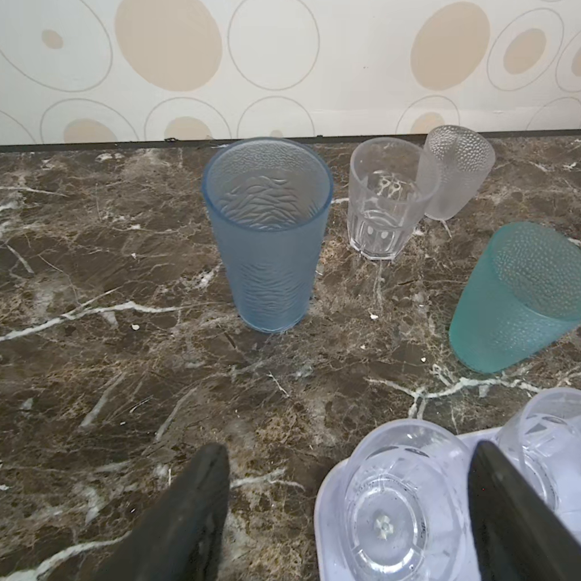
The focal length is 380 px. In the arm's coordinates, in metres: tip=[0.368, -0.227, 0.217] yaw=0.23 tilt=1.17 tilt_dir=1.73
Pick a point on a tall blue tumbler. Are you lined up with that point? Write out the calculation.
Tall blue tumbler: pixel (268, 184)
Going straight down, the gripper lands at: (293, 549)
Error right in the image ≈ -0.040 m
Error up in the image ≈ 0.196 m
Image right, in the arm's axes = (cos(yaw), sin(yaw)) = (cos(0.23), sin(0.23)) = (0.974, 0.228)
Image up, in the arm's axes = (-sin(yaw), cos(yaw)) = (-0.228, 0.974)
Move = error right × image right + error up × image up = -0.040 × (0.974, 0.228) + 0.196 × (-0.228, 0.974) = (-0.084, 0.182) m
New position = tip + move = (0.368, -0.227) + (-0.084, 0.182) = (0.284, -0.045) m
Length of the move = √((-0.084)² + 0.182²) = 0.200 m
Lined up (within 0.02 m)? 0.200 ≥ 0.02, so no
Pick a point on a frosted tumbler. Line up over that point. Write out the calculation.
Frosted tumbler: pixel (529, 295)
Going straight down, the gripper lands at: (293, 549)
Error right in the image ≈ 0.140 m
Error up in the image ≈ 0.118 m
Image right, in the arm's axes = (cos(yaw), sin(yaw)) = (cos(0.23), sin(0.23)) = (0.974, 0.228)
Image up, in the arm's axes = (-sin(yaw), cos(yaw)) = (-0.228, 0.974)
Move = error right × image right + error up × image up = 0.140 × (0.974, 0.228) + 0.118 × (-0.228, 0.974) = (0.109, 0.147) m
New position = tip + move = (0.368, -0.227) + (0.109, 0.147) = (0.477, -0.080) m
Length of the move = √(0.109² + 0.147²) = 0.183 m
Already lined up (within 0.02 m)? 0.183 ≥ 0.02, so no
